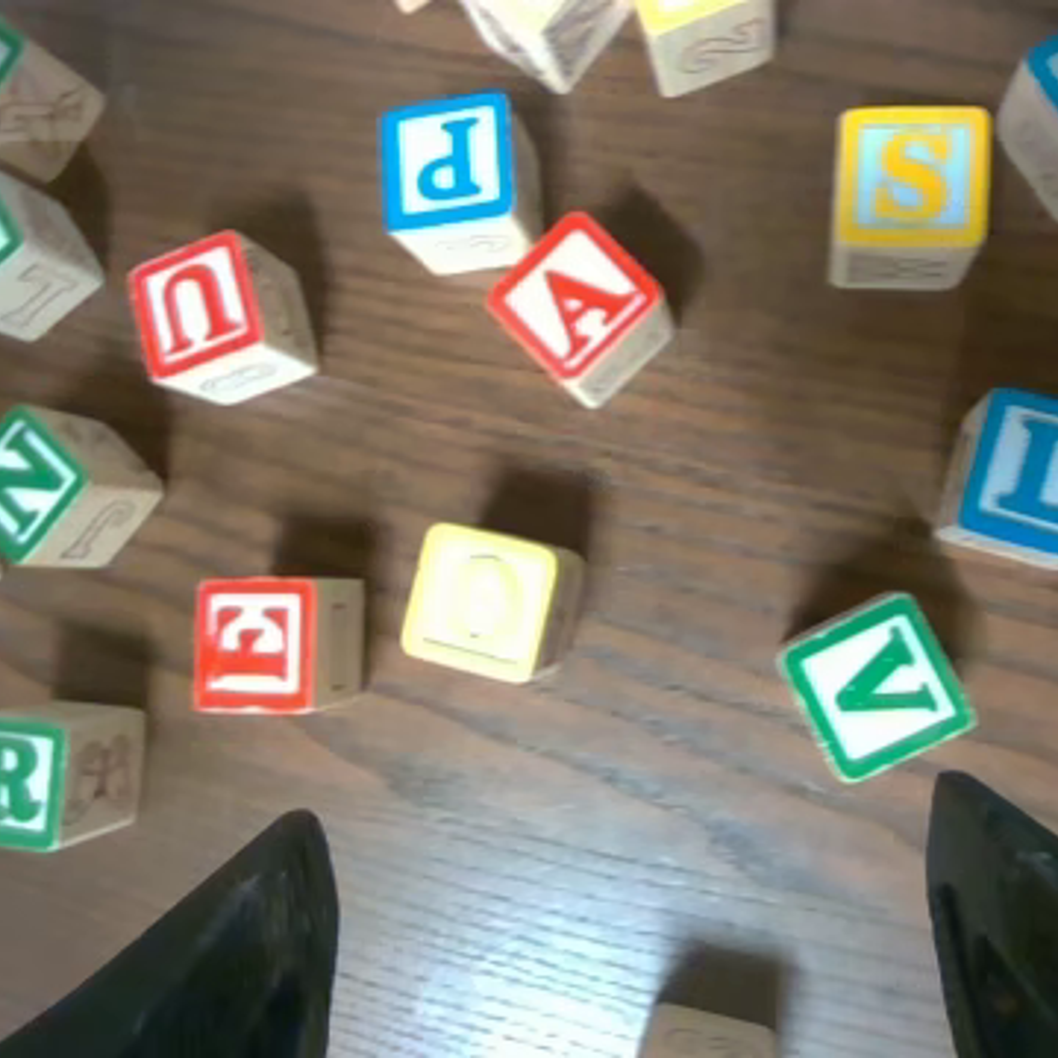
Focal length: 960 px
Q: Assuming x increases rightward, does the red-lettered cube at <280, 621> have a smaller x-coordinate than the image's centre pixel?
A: yes
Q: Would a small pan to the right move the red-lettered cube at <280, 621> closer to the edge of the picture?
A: yes
